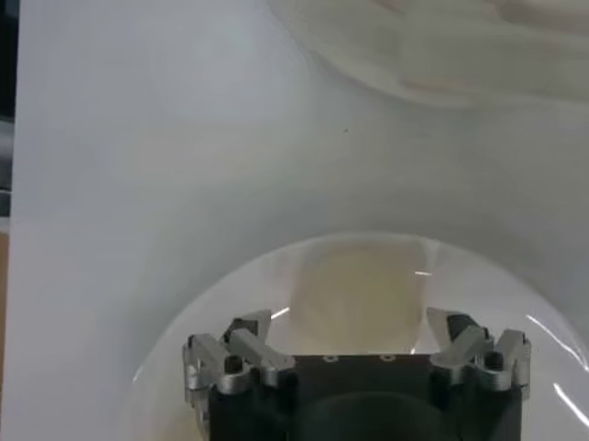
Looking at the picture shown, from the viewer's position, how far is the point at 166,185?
0.270 m

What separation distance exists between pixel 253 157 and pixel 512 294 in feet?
0.604

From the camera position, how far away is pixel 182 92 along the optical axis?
271 millimetres

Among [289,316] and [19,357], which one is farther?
[19,357]

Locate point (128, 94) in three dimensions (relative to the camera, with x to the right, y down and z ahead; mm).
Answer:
(-109, -84, 274)

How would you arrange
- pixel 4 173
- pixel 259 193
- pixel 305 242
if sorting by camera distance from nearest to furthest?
pixel 305 242 < pixel 259 193 < pixel 4 173

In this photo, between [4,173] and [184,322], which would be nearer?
[184,322]

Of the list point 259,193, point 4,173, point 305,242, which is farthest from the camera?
point 4,173

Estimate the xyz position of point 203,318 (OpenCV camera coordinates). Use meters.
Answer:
(-0.054, 0.058, 0.241)

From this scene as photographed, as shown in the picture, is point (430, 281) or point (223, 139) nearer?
point (430, 281)

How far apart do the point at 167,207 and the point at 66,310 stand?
0.312 feet

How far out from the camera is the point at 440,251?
0.746ft

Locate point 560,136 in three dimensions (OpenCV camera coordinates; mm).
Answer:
(176, -56, 246)

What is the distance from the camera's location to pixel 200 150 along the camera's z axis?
0.268 metres

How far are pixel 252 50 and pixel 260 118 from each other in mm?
45

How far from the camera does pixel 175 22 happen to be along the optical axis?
27.3 centimetres

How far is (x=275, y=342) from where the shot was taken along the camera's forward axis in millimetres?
247

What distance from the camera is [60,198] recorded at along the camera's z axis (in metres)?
0.275

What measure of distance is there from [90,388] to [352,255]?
0.637ft

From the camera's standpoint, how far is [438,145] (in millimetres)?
254

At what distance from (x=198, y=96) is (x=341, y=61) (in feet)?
0.319

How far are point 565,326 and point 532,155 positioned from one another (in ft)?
0.364

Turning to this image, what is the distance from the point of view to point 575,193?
24.4 centimetres
